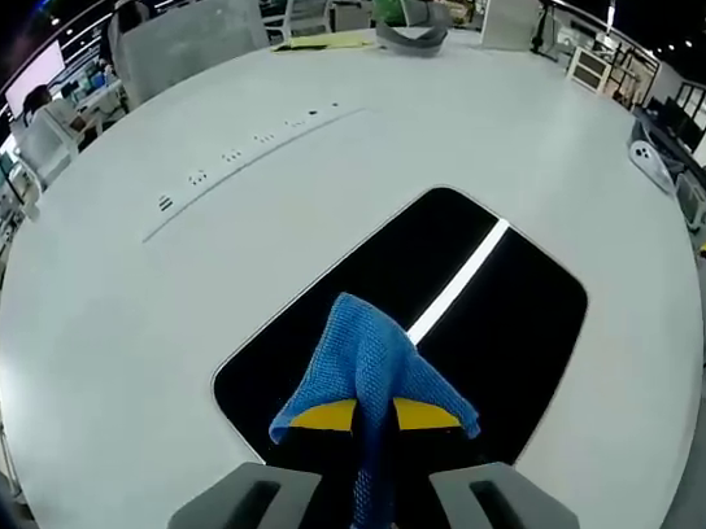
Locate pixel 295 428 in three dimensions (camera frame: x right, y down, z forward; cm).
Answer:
(-2.1, 5.8, 8.4)

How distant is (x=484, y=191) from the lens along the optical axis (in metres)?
0.224

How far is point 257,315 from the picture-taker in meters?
0.160

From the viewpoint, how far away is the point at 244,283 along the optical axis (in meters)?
0.173

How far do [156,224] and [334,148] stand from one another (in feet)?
0.620

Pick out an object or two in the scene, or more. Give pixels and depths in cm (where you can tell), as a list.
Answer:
- large white table (130, 352)
- bunched blue cleaning cloth (371, 364): 11.3 cm
- dark rectangular mirror (458, 305)

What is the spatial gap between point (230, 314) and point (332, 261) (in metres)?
0.076

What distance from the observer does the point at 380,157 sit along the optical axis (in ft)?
0.805

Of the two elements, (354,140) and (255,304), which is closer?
(255,304)

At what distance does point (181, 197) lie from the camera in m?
0.227

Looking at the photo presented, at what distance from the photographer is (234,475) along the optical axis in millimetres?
54

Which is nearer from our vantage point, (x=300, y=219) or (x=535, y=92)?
(x=300, y=219)

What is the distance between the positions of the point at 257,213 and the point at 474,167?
206 mm

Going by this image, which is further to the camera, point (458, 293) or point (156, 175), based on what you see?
point (156, 175)

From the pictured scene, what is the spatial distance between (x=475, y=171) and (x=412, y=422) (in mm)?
235

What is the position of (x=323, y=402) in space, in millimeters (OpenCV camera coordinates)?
(-13, 60, 109)

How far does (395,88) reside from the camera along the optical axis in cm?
35.2

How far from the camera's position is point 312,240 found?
19.1 cm
